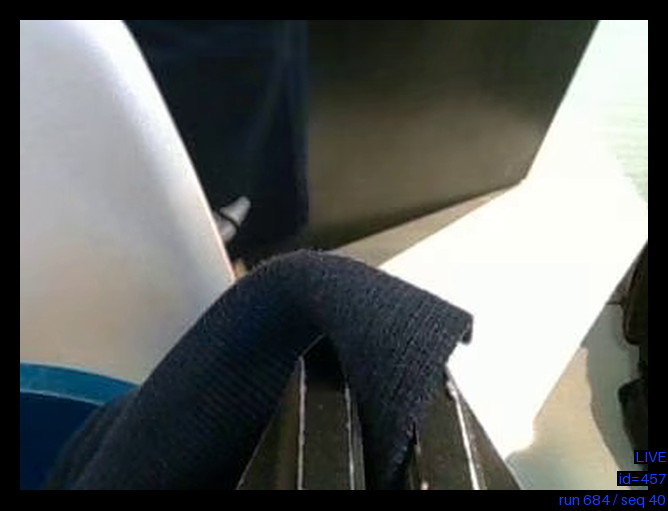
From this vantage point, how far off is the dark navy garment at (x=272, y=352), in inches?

3.9 inches

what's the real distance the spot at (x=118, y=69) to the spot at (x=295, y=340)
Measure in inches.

9.6 inches

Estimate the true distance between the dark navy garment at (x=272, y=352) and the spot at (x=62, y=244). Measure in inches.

9.9 inches

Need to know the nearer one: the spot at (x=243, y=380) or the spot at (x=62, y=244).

the spot at (x=243, y=380)

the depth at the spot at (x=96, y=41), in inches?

11.8 inches

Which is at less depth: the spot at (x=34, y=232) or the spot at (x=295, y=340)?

the spot at (x=295, y=340)

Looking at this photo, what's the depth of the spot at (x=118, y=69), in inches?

12.0 inches

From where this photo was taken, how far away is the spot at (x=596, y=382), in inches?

48.2 inches

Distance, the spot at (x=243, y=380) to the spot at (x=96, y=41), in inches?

9.6 inches

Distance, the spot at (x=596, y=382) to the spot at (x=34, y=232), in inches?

43.2 inches

